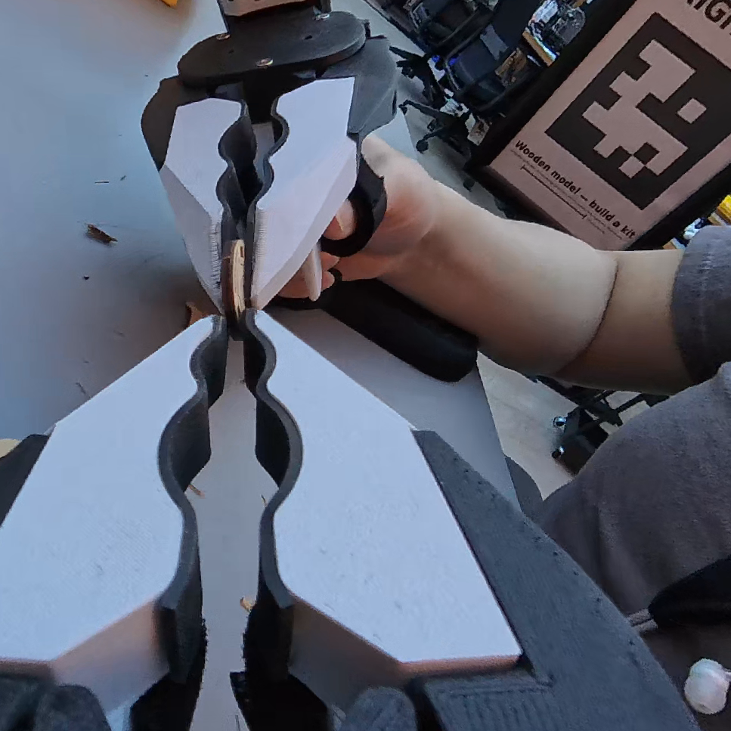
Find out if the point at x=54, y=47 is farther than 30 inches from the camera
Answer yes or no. No.
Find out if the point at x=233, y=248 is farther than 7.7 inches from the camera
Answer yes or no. No.
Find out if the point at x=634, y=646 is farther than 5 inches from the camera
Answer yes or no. No.
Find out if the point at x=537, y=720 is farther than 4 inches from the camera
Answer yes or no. No.
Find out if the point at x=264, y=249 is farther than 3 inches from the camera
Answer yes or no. Yes.
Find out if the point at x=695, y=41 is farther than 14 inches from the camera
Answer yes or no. Yes.
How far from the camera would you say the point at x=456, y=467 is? 3.7 inches.
